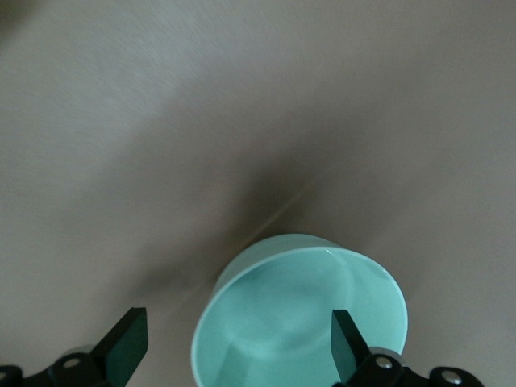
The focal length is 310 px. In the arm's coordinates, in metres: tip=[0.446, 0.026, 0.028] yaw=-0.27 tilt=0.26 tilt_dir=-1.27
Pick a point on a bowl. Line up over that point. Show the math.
Bowl: pixel (298, 310)
Spot straight below the gripper: (236, 279)
Offset right in the picture ≈ 0.042 m
Offset up in the picture ≈ -0.030 m
Picture right, in the arm's axes = (cos(yaw), sin(yaw)) = (cos(-0.27), sin(-0.27)) = (0.964, -0.267)
Picture up, in the arm's axes = (-sin(yaw), cos(yaw)) = (0.267, 0.964)
Move = offset right × picture right + offset up × picture up = 0.042 × (0.964, -0.267) + (-0.030) × (0.267, 0.964) = (0.032, -0.040) m
New position = tip + move = (0.446, 0.026) + (0.032, -0.040) = (0.478, -0.014) m
Length of the move = √(0.032² + (-0.040)²) = 0.051 m
Lined up before the move (within 0.02 m)? 0.051 ≥ 0.02, so no
